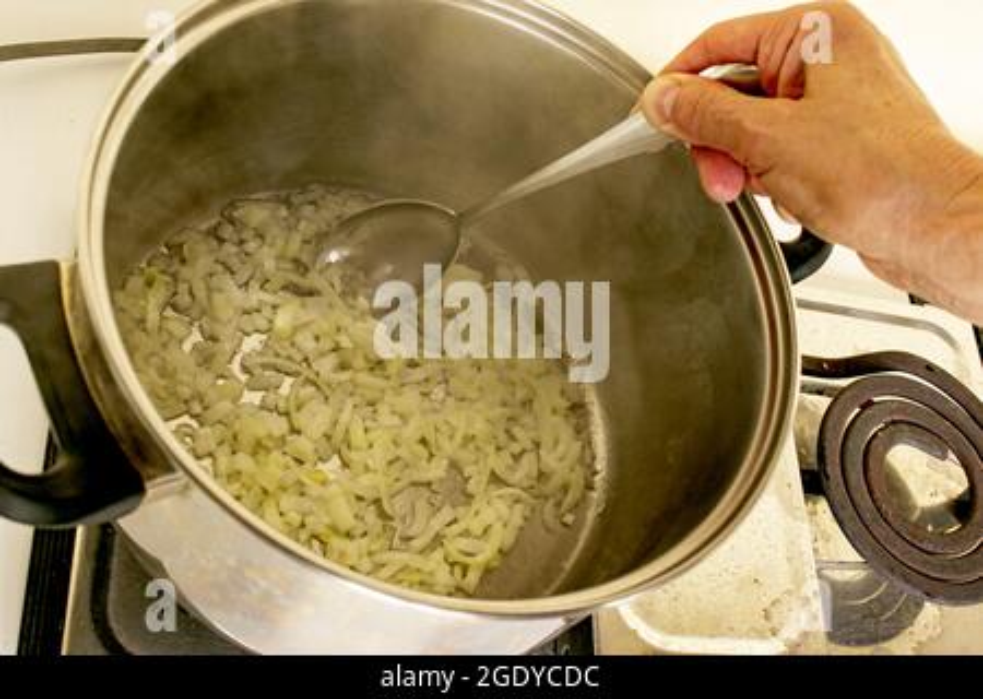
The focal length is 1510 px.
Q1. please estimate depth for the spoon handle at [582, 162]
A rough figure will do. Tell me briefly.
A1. About 0.53 meters.

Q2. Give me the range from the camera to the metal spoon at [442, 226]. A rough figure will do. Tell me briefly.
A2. Maybe 0.61 meters.

